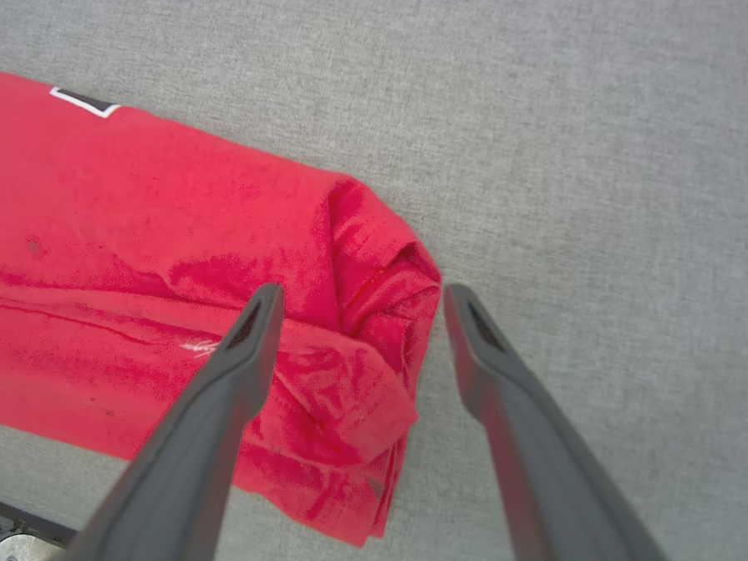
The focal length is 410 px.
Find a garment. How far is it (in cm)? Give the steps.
Location: (61, 232)
Opposite edges: (56, 438), (157, 118)
Apparent size = √((157 − 56)² + (438 − 118)²) = 336 px
Actual size ≈ 14.1 cm
Distance = focal length × actual size ÷ apparent size = 410 × 14.1 ÷ 336 = 17.2 cm
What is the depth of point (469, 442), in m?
0.158
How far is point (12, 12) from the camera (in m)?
0.193
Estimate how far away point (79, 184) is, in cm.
16.4
